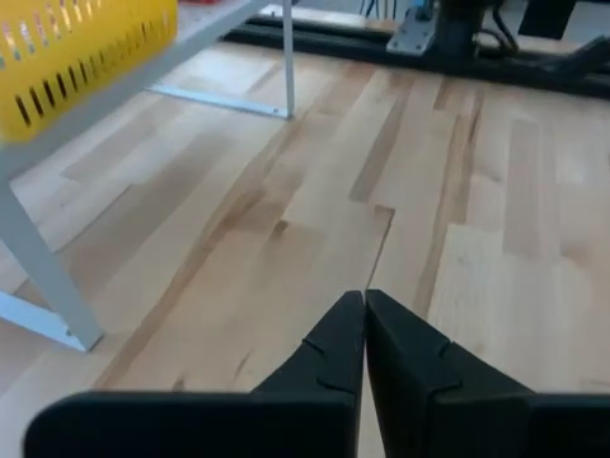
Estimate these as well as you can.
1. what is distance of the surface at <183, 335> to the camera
About 0.265m from the camera.
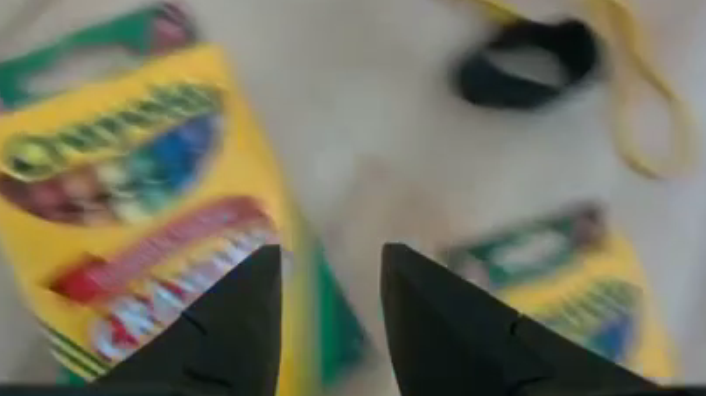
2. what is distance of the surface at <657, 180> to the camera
About 0.232m from the camera.
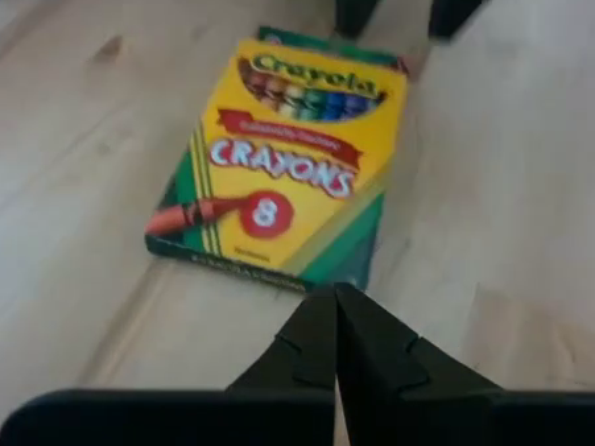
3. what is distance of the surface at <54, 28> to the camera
About 0.187m from the camera.
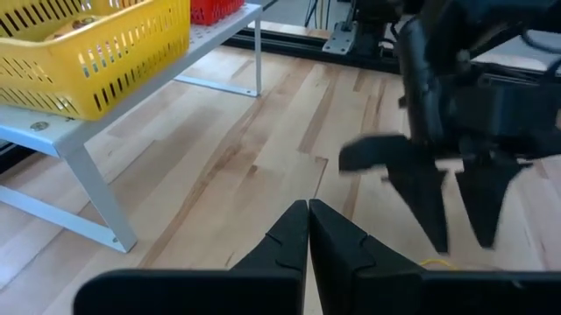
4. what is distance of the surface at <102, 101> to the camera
About 0.189m from the camera.
